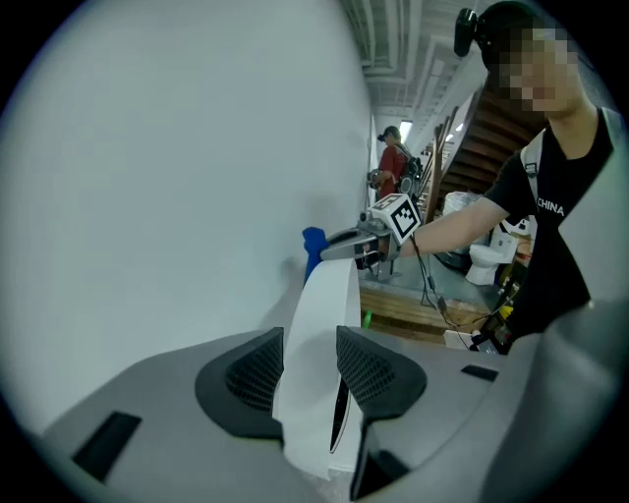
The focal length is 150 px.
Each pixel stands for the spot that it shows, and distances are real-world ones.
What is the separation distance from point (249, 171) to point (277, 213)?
4.46 inches

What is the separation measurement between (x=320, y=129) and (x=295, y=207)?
1.068 feet

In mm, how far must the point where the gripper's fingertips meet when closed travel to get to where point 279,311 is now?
321

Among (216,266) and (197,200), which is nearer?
(197,200)

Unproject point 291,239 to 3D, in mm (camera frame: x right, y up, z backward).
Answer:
(-62, 35, -390)

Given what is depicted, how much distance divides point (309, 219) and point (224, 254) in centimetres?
30.4

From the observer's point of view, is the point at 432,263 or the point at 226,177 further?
the point at 432,263

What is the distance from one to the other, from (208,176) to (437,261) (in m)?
2.78

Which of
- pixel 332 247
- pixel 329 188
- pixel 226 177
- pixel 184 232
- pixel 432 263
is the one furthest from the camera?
pixel 432 263

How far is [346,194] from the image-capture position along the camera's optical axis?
853 mm

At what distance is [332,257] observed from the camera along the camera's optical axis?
25.1 cm

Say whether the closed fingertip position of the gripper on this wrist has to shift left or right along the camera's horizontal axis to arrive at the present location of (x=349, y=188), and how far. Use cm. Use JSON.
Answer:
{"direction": "right", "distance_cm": 21.7}

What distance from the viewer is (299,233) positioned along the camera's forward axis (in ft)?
1.40

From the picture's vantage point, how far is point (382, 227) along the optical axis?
0.811 ft

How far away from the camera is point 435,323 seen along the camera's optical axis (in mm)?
1014

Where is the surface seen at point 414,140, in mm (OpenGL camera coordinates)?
(2611, 2936, -2921)

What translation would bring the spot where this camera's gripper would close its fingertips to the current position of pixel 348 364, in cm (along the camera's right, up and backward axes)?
(1.4, -2.2, 2.6)

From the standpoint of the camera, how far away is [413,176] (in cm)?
118.8

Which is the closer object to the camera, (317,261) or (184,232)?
(184,232)

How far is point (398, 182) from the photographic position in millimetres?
1273

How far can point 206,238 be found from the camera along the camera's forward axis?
17.9 cm

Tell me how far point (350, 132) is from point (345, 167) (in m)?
0.29

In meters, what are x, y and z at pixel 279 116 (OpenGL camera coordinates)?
(-0.075, 0.289, -0.246)

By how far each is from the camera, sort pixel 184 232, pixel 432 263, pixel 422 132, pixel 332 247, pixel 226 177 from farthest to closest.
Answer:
pixel 422 132 > pixel 432 263 > pixel 332 247 > pixel 226 177 > pixel 184 232

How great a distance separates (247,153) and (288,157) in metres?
0.13

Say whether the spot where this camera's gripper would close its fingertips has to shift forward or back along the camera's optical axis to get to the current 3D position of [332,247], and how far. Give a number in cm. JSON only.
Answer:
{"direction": "forward", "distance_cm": 14.1}

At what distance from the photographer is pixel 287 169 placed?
31.5 cm
